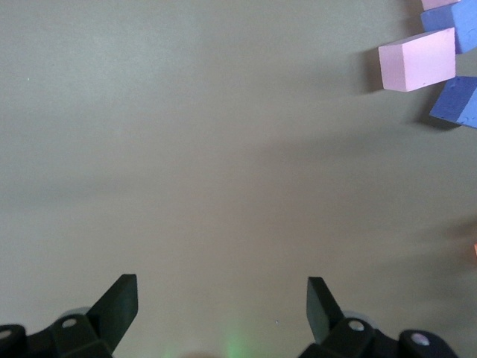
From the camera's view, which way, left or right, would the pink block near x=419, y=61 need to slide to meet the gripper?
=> Left
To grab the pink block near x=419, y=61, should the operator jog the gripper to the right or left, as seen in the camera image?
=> Right
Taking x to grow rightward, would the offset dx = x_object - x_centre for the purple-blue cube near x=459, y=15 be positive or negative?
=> Positive
